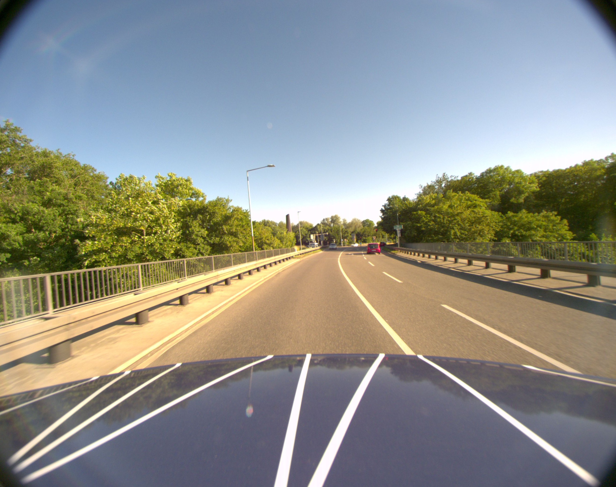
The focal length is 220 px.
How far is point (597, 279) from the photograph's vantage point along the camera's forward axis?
5829 mm

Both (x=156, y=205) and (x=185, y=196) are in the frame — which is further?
(x=185, y=196)

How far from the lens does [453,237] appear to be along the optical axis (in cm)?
3085

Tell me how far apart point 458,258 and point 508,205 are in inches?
2050

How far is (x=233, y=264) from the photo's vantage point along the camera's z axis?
49.2 feet

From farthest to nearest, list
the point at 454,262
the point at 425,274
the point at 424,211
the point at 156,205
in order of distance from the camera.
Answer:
the point at 424,211
the point at 156,205
the point at 454,262
the point at 425,274

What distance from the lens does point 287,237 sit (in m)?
31.9

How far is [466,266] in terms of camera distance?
1137 cm

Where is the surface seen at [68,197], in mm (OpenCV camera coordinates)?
(-25445, -5174, 22901)

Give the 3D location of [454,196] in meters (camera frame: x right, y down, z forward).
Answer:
(25.20, -8.62, 37.52)

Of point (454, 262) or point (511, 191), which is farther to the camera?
point (511, 191)

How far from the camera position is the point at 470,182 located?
48709 mm

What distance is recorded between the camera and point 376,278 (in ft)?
31.0

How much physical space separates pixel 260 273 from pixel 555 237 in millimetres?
43453

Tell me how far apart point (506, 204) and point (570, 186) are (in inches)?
480

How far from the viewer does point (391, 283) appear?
26.7 feet

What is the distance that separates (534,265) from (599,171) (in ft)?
201

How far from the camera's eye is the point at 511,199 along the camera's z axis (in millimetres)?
43950

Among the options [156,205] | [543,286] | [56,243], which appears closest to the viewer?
[543,286]

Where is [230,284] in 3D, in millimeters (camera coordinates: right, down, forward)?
(-3298, 1591, 9016)

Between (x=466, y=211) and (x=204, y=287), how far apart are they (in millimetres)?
38543

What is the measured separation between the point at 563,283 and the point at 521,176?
55.3 metres

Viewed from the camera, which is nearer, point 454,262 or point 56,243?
point 454,262
